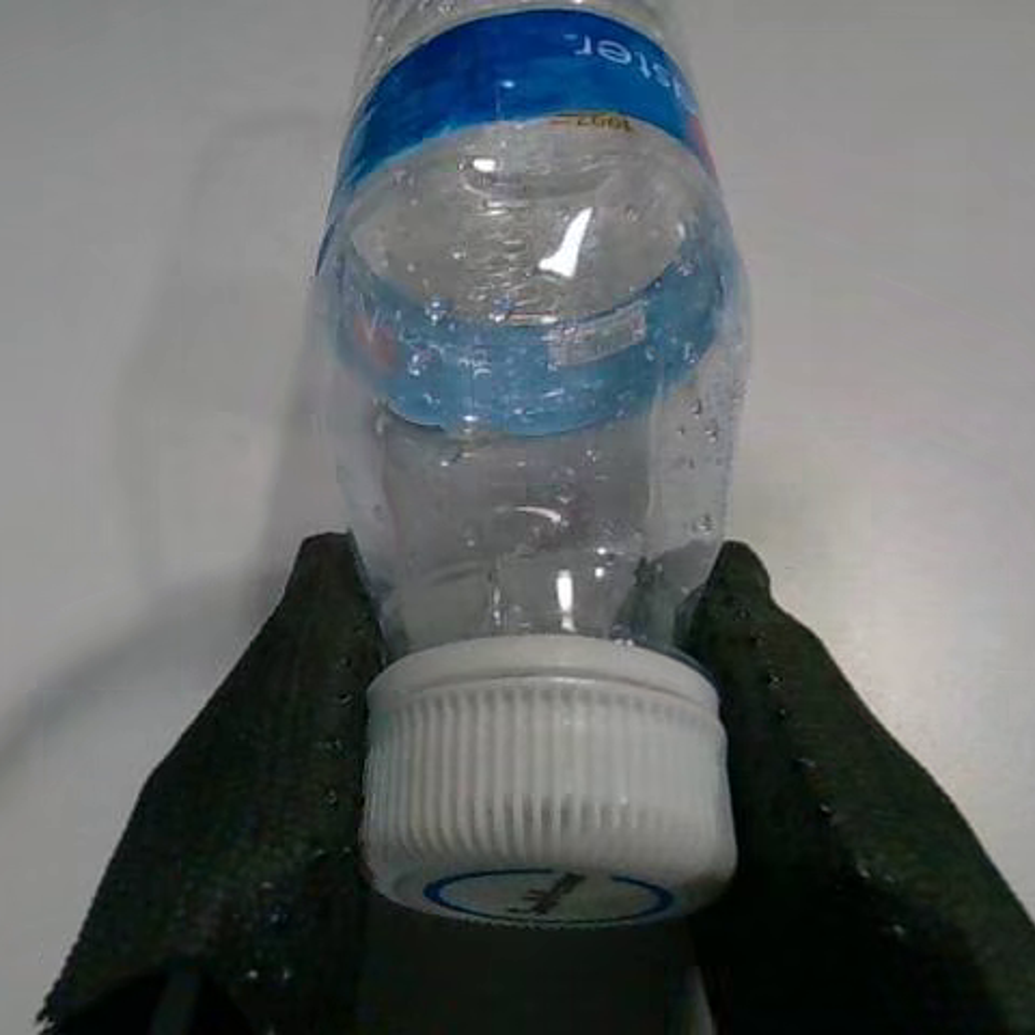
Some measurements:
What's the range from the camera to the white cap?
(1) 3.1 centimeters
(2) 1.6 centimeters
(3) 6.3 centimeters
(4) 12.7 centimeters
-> 3
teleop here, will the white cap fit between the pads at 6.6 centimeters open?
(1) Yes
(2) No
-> 1
